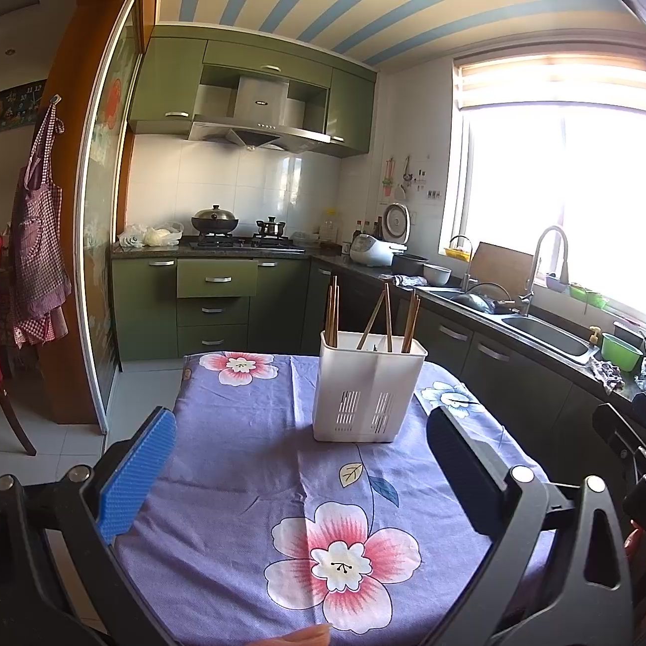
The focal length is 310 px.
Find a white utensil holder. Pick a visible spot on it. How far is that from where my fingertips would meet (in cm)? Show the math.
Where the fingertips would meet: at (300, 405), depth ≈ 13.1 cm
White utensil holder: at (365, 389), depth ≈ 40.0 cm
Ahead = object depth - fingertip depth = 40.0 - 13.1 = 26.9 cm
Right of the fingertips ≈ 8.7 cm
Down from the fingertips ≈ 5.1 cm
Total distance = √(ahead² + right² + down²) = √(26.9² + 8.7² + 5.1²) = 28.7 cm
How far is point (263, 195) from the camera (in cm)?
227.2
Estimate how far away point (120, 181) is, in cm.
165.3
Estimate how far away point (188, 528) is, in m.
0.261
